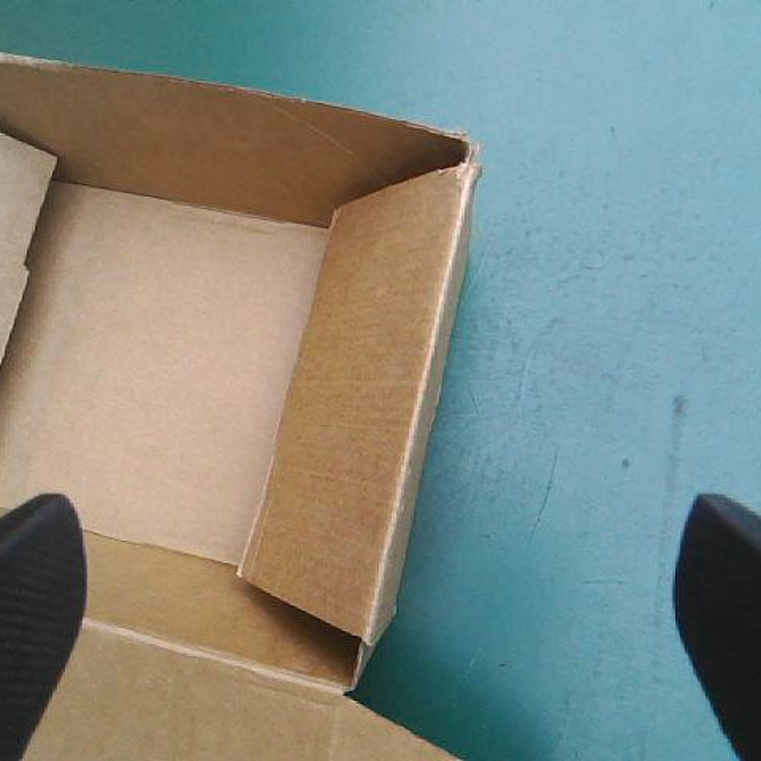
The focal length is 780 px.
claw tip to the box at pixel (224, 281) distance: 0.31 m
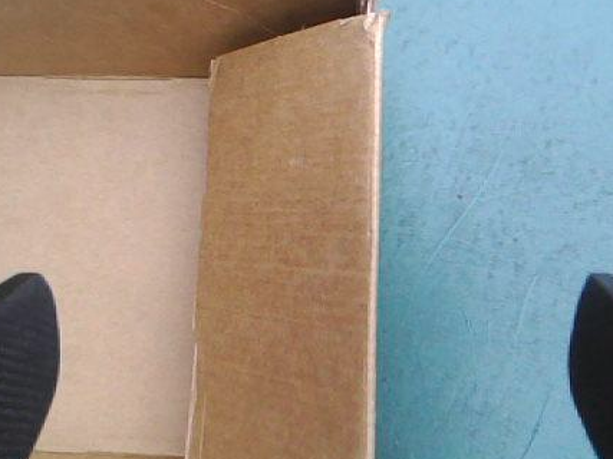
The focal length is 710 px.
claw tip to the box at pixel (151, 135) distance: 0.24 m
